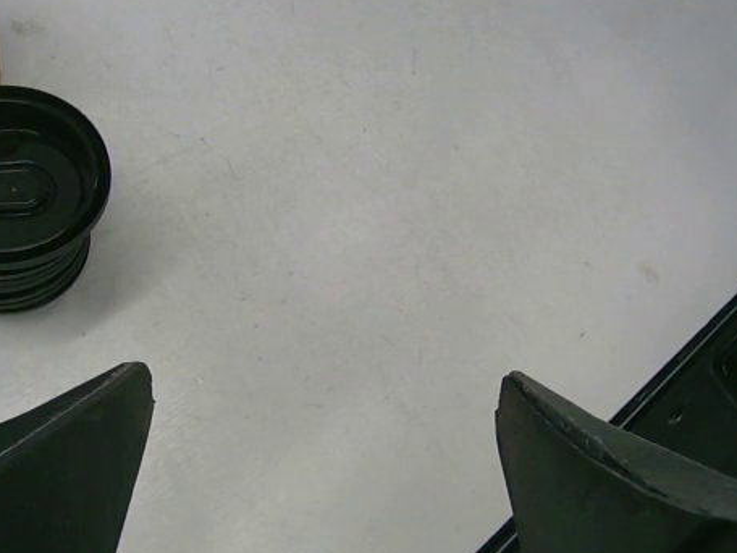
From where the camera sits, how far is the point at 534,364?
0.438 meters

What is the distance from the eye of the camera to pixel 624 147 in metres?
0.536

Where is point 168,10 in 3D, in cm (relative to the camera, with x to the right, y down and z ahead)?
(-14.0, -18.5, 44.6)

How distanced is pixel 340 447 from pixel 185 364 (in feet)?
0.342

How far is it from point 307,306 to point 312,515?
126 mm

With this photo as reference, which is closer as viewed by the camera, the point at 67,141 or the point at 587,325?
the point at 67,141

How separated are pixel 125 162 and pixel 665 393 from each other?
406 mm

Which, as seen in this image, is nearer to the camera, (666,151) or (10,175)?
(10,175)

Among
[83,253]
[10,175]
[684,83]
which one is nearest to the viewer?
[10,175]

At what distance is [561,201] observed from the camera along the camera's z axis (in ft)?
1.624

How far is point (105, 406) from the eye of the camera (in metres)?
0.119

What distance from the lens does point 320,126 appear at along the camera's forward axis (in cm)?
45.2

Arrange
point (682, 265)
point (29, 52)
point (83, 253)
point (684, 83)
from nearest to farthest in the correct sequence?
point (83, 253), point (29, 52), point (682, 265), point (684, 83)

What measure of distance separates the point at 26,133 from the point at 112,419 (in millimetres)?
234

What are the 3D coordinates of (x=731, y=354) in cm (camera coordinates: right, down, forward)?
(27.6, 6.0, 48.9)

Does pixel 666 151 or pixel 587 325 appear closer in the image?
pixel 587 325

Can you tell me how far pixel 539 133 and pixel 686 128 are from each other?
6.01 inches

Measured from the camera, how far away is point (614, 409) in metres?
0.446

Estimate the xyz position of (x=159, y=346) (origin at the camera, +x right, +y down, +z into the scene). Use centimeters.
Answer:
(-12.2, 4.1, 36.5)

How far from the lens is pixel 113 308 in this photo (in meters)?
0.364

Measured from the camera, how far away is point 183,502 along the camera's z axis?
0.340 metres

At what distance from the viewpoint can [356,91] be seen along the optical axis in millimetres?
472

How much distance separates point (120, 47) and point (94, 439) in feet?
1.241
